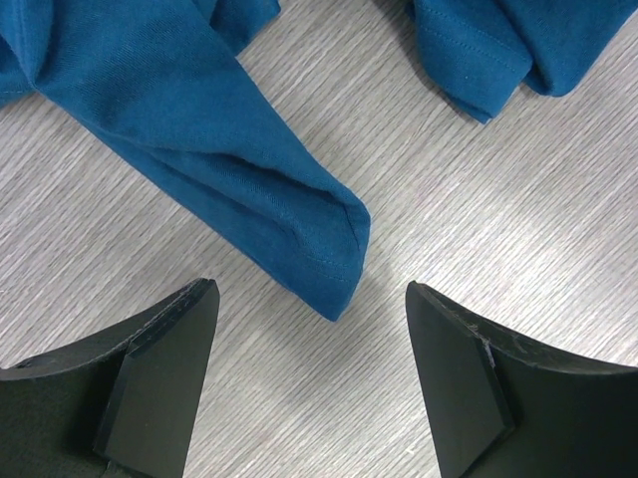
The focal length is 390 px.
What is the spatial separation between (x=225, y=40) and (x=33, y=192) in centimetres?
10.5

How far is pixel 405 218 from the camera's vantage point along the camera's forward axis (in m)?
0.174

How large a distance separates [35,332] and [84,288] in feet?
0.099

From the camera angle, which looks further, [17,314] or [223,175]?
[17,314]

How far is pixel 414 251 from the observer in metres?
0.175

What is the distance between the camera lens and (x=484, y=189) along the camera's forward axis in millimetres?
174

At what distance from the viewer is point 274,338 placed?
0.177m

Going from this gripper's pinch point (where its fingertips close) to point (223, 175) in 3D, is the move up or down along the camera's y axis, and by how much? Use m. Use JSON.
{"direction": "up", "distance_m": 0.043}

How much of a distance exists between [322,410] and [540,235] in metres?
0.128

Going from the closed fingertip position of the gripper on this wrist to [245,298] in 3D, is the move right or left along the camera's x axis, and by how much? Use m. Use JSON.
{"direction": "left", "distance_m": 0.030}

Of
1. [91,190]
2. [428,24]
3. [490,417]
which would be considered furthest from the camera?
[91,190]

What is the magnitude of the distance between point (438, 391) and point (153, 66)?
13.8 centimetres

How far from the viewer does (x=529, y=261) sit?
17.8cm

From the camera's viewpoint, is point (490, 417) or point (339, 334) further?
point (339, 334)

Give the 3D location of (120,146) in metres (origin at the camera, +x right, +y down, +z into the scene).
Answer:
(-0.081, -0.038, 0.158)

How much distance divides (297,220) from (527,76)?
11.5 cm

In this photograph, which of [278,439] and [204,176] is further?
[278,439]

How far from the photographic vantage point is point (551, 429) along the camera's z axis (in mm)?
60

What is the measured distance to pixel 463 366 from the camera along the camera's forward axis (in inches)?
3.65

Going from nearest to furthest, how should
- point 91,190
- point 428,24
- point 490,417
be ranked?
point 490,417
point 428,24
point 91,190

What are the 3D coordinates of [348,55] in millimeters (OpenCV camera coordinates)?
(12, -80, 167)

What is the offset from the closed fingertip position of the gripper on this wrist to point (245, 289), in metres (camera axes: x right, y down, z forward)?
(-0.030, 0.003, 0.025)

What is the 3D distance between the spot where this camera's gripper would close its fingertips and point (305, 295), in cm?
1.8

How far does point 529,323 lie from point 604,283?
39 millimetres

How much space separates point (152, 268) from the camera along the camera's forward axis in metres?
0.172

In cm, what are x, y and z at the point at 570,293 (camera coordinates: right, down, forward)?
(11.6, 2.4, 17.9)

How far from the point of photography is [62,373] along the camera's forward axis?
6.0cm
